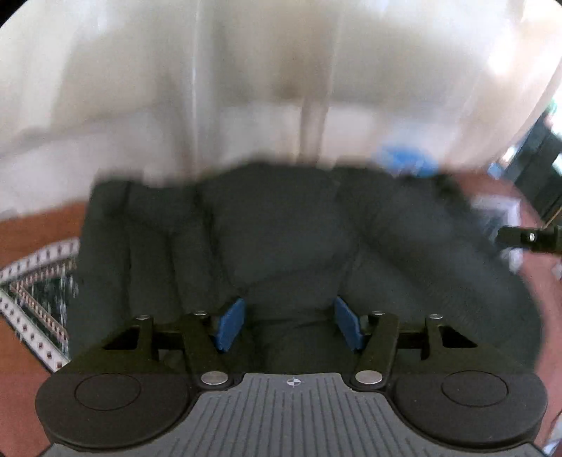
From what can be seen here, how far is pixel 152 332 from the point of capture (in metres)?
0.08

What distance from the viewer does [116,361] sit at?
5.8 cm

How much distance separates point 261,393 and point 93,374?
0.05 metres

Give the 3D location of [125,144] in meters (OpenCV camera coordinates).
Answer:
(-0.227, -0.132, 0.301)

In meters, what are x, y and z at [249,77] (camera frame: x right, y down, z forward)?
(-0.049, -0.211, 0.295)

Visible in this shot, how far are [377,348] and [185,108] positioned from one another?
0.34 metres

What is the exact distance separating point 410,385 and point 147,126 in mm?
377

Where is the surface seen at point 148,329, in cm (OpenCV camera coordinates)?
(-4.9, 3.2, 8.0)

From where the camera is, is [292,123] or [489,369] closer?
[489,369]

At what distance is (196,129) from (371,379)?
360 millimetres

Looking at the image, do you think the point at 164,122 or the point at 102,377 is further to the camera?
the point at 164,122

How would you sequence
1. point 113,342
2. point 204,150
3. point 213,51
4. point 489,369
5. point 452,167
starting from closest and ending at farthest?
1. point 489,369
2. point 113,342
3. point 213,51
4. point 204,150
5. point 452,167

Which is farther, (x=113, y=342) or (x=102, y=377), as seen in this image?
(x=113, y=342)

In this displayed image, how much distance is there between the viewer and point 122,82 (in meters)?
0.23

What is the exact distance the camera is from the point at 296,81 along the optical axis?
0.32 m

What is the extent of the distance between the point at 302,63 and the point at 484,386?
1.244 feet

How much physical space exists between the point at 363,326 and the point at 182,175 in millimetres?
369

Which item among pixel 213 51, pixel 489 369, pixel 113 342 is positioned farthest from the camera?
pixel 213 51

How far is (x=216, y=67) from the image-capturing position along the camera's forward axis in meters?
0.27

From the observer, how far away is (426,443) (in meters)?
0.03

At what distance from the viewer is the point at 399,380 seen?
55mm

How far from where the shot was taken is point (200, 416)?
4.4 centimetres

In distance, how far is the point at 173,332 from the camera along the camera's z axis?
0.08 meters
